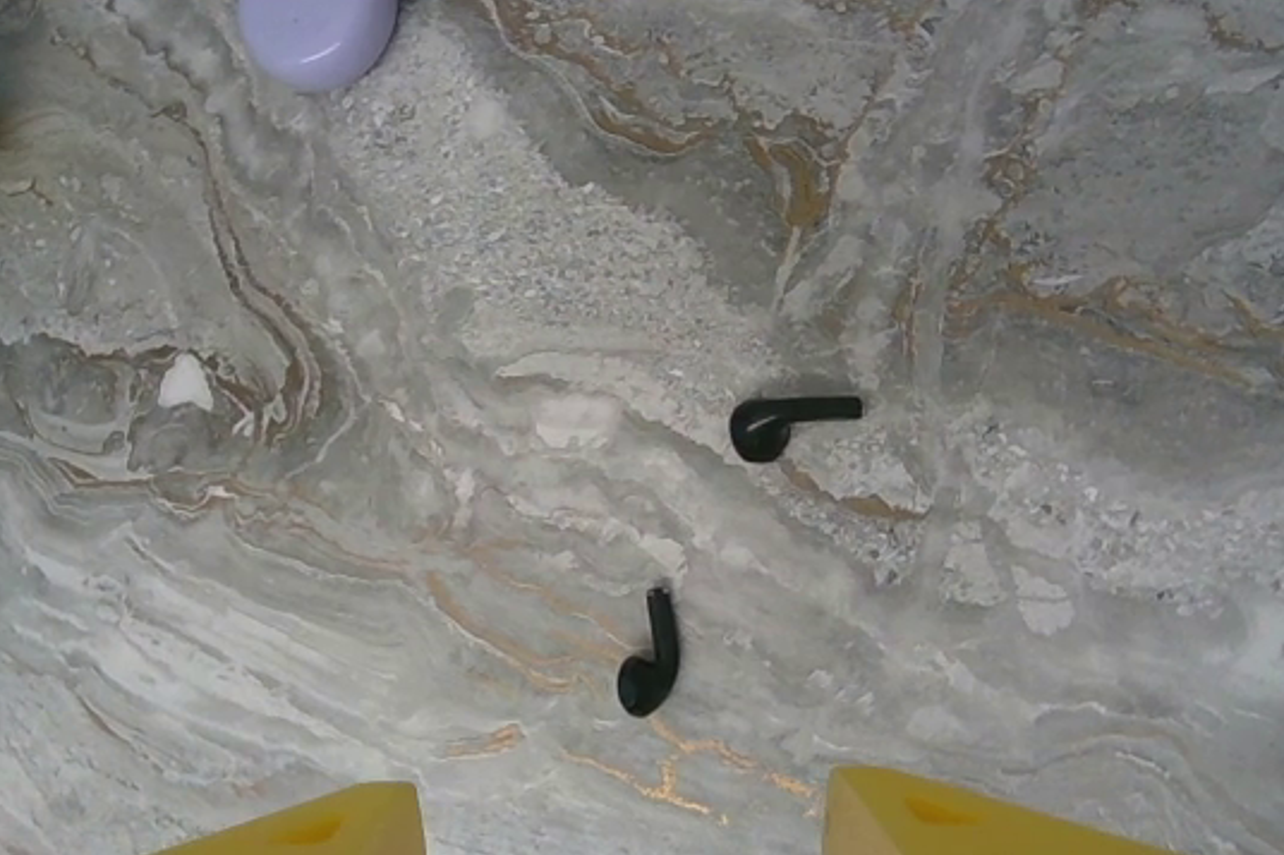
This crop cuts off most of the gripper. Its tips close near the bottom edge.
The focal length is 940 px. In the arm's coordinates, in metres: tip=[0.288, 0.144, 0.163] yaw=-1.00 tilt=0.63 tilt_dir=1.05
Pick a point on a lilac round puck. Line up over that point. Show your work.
Lilac round puck: pixel (317, 1)
Where the gripper would land: (809, 661)
Gap right in the image: about -0.129 m
Gap up in the image: about 0.188 m
Image right, in the arm's axes = (cos(yaw), sin(yaw)) = (cos(-1.00), sin(-1.00)) = (0.540, -0.841)
Image up, in the arm's axes = (-sin(yaw), cos(yaw)) = (0.841, 0.540)
Move = gap right * image right + gap up * image up = -0.129 * (0.540, -0.841) + 0.188 * (0.841, 0.540) = (0.088, 0.210) m
Target = tip + move = (0.288, 0.144) + (0.088, 0.210) = (0.376, 0.354) m
Length of the move = sqrt(0.088^2 + 0.210^2) = 0.228 m
Lined up before the move (within 0.02 m)? 0.228 >= 0.02, so no
